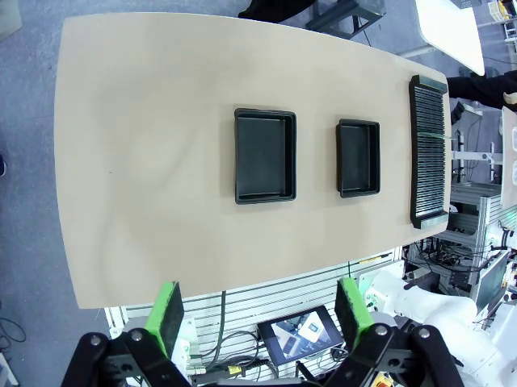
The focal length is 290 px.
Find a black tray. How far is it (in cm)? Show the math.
Pixel: (264, 132)
Edges: (264, 110), (264, 201)
Span in pixels = 201 − 110 = 91 px
True span ≈ 18.9 cm
Distance from the camera = focal length × true span / span in pixels = 290 × 18.9 / 91 = 60.2 cm
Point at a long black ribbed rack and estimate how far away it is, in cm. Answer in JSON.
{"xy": [426, 92], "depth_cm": 78.1}
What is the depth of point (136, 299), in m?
0.54
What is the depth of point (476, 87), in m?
1.65
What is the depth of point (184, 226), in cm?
56.7
